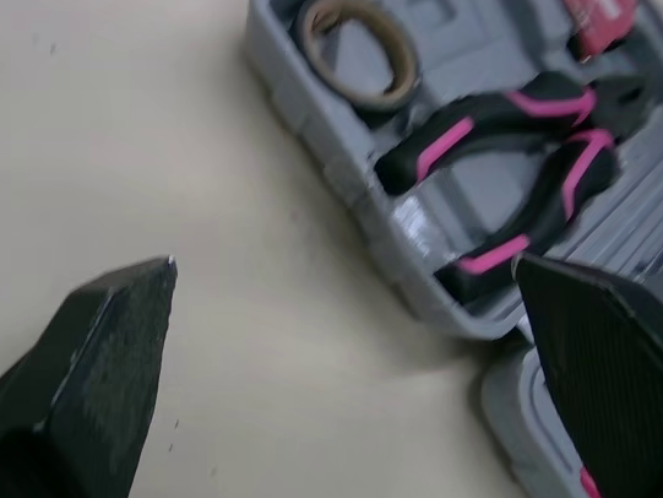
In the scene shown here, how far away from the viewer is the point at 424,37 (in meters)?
0.182

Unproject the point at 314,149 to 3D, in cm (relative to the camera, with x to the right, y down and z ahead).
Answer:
(-0.5, -3.1, 14.9)

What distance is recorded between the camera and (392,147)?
5.76 inches

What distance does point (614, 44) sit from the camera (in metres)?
0.217

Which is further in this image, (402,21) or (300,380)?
(402,21)

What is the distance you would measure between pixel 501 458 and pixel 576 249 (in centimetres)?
7.6

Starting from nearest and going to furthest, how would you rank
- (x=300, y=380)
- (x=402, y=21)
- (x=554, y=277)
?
(x=554, y=277)
(x=300, y=380)
(x=402, y=21)

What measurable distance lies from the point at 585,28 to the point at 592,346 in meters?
0.185

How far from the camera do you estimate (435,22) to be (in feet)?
0.610

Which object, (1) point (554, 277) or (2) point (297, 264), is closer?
(1) point (554, 277)

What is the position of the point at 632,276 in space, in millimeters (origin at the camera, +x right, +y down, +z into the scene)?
(109, 10, 173)

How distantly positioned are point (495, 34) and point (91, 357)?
0.198 m

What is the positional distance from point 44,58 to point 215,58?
0.160 ft

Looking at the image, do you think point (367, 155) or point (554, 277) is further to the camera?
point (367, 155)

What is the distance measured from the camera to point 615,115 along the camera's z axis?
192 millimetres

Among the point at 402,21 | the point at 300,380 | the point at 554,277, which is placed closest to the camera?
the point at 554,277

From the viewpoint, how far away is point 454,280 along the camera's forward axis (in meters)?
0.140

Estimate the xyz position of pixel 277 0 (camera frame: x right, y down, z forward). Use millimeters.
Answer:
(-17, -76, 150)

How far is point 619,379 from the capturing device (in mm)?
66

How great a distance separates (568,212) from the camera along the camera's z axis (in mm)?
164

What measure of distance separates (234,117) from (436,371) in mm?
98

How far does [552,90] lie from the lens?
0.179m

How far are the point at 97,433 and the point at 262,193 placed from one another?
0.092 metres
